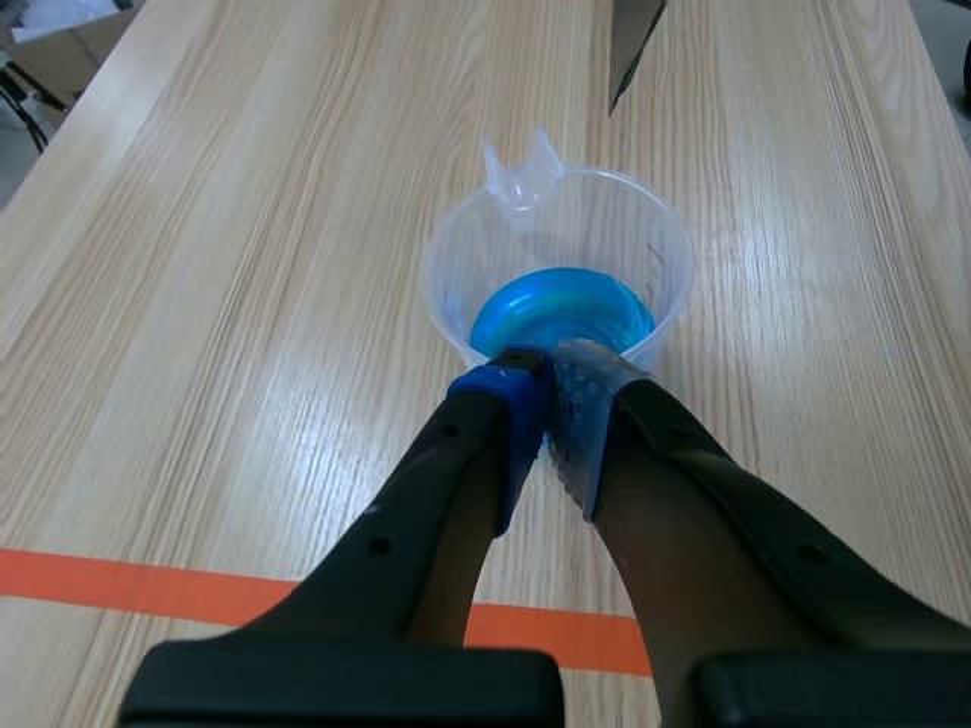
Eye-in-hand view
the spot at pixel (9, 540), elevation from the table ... 0.000 m
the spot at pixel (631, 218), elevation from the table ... 0.076 m
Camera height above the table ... 0.245 m
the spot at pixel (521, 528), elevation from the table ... 0.000 m
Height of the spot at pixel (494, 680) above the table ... 0.196 m
